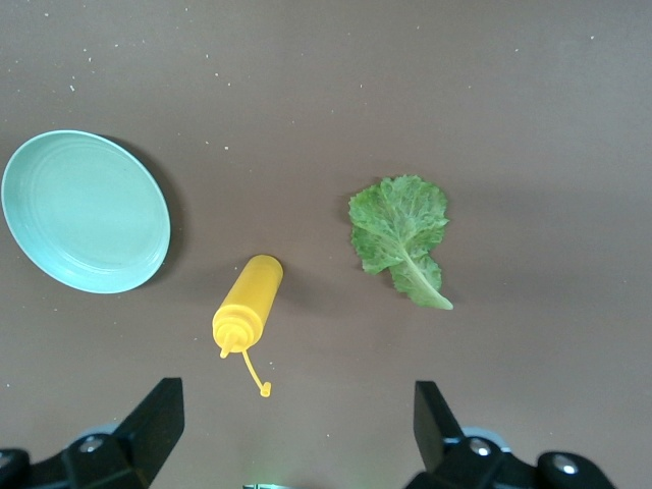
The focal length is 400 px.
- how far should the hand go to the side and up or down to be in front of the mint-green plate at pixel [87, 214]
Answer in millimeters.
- 282 millimetres to the left / 62 millimetres up
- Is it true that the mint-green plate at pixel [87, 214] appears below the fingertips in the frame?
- no
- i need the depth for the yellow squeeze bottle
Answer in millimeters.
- 359 millimetres
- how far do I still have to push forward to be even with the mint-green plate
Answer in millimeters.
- 328 millimetres
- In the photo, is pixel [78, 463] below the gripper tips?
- yes
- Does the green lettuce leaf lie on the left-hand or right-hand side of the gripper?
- right
